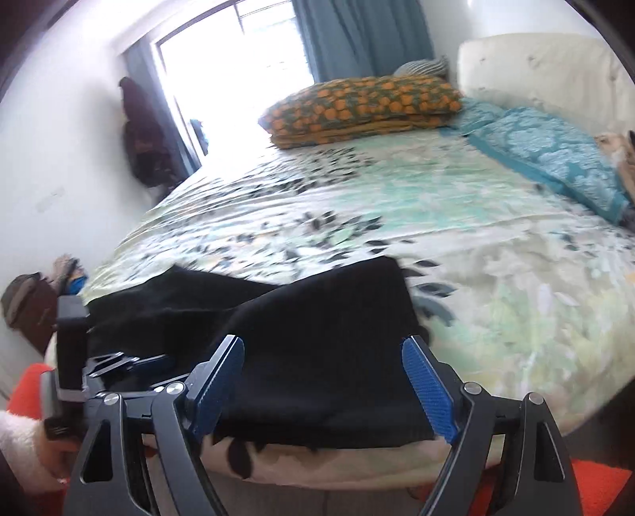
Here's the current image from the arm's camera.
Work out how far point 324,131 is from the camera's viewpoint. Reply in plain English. The depth of point 324,131 is 99.0 centimetres.
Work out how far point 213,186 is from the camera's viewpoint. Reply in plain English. The depth of point 213,186 is 89.8 centimetres.
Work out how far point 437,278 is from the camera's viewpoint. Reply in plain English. The depth of point 437,278 is 26.7 centimetres.
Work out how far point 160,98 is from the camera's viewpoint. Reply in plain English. The depth of point 160,98 is 177.9 centimetres.
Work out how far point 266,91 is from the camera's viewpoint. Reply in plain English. The depth of point 266,91 is 228.3 centimetres.
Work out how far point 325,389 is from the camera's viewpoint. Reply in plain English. The depth of point 325,389 is 18.2 centimetres.
